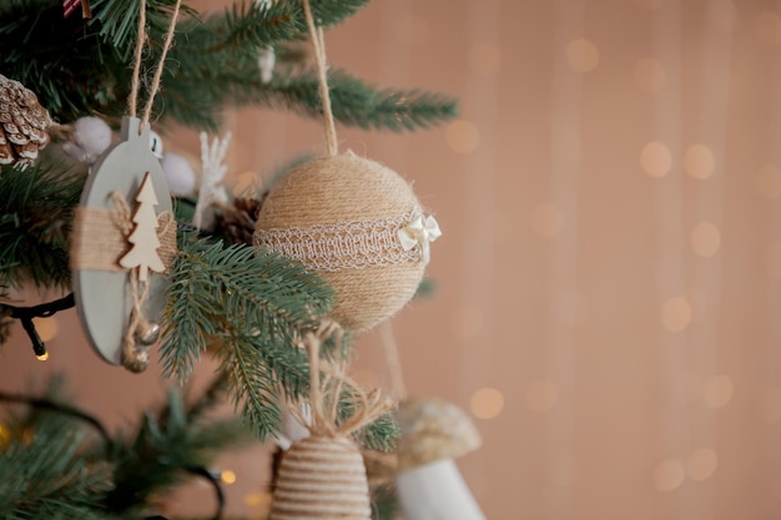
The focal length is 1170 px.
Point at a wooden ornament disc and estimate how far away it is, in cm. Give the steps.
Pixel: (109, 284)
Edge pixels: (106, 359), (134, 117)
Apparent size = sqrt((134 - 106)^2 + (359 - 117)^2) = 244 px
Real size: about 10.2 cm
Distance from the camera = focal length * real size / apparent size = 1170 * 10.2 / 244 = 48.9 cm
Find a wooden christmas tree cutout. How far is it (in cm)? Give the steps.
Pixel: (144, 235)
Edge pixels: (142, 281), (147, 172)
Apparent size = sqrt((147 - 142)^2 + (281 - 172)^2) = 109 px
Real size: about 4.6 cm
Distance from the camera = focal length * real size / apparent size = 1170 * 4.6 / 109 = 49.4 cm
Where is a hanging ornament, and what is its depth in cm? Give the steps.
Pixel: (114, 245)
Edge pixels: (119, 362), (129, 117)
Apparent size = sqrt((129 - 119)^2 + (362 - 117)^2) = 245 px
Real size: about 10.3 cm
Distance from the camera = focal length * real size / apparent size = 1170 * 10.3 / 245 = 49.2 cm
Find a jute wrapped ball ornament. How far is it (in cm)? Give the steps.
Pixel: (351, 233)
Edge pixels: (286, 173), (414, 292)
Apparent size = sqrt((414 - 286)^2 + (292 - 173)^2) = 175 px
Real size: about 8.1 cm
Distance from the camera = focal length * real size / apparent size = 1170 * 8.1 / 175 = 54.2 cm
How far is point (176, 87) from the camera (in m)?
0.695
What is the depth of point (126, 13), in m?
0.525
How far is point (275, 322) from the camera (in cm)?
50.7
